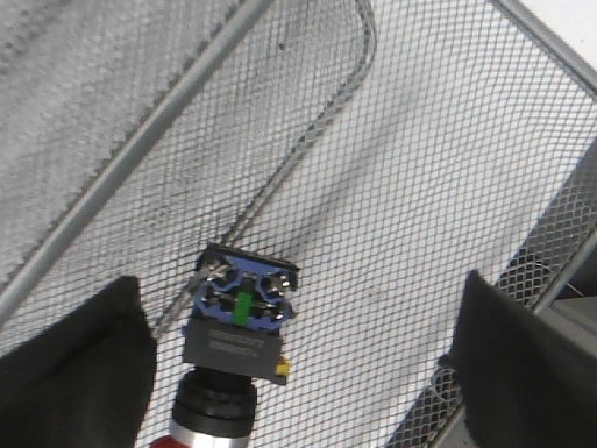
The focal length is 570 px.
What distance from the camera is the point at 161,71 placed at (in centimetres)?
16.2

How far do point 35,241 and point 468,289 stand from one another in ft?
0.356

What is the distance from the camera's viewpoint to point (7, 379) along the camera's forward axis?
7.5 cm

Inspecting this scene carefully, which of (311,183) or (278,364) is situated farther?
(311,183)

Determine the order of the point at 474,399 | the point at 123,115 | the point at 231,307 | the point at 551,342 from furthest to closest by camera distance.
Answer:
1. the point at 231,307
2. the point at 123,115
3. the point at 474,399
4. the point at 551,342

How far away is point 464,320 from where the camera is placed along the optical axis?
0.386 feet

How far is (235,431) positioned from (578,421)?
0.137 m

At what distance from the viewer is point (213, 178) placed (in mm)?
294

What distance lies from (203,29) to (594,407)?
0.130 metres

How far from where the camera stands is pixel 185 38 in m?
0.159

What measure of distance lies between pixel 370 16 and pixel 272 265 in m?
0.146

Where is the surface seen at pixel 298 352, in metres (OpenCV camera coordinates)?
(0.000, 0.067, 0.305)

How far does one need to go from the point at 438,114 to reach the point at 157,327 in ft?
0.611

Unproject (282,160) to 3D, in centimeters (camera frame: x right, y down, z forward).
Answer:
(-0.9, -3.4, 29.8)

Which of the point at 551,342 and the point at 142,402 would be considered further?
the point at 142,402

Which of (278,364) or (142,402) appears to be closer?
(142,402)

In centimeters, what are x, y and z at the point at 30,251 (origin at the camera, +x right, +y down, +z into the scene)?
(-6.9, 0.7, 15.1)

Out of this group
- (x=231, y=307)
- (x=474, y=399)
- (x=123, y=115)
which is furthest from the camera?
(x=231, y=307)

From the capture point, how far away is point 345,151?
0.991 ft

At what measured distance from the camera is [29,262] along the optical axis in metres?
0.150

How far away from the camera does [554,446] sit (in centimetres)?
8.3

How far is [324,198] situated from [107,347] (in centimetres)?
21.5

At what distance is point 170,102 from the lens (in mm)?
150
